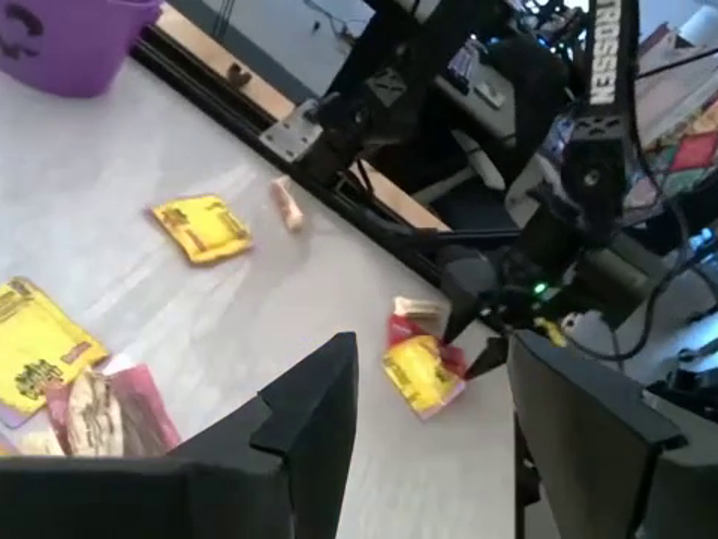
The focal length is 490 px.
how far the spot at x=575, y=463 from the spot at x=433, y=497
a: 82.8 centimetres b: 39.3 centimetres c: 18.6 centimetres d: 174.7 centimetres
b
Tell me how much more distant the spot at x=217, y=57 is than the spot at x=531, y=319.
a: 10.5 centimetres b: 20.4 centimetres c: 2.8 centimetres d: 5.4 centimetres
b
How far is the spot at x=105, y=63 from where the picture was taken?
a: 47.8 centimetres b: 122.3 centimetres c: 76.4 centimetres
a
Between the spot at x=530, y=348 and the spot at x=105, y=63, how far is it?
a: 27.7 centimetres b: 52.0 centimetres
b
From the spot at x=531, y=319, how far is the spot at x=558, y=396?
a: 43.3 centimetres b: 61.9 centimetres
a
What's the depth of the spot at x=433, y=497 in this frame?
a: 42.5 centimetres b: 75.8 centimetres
a
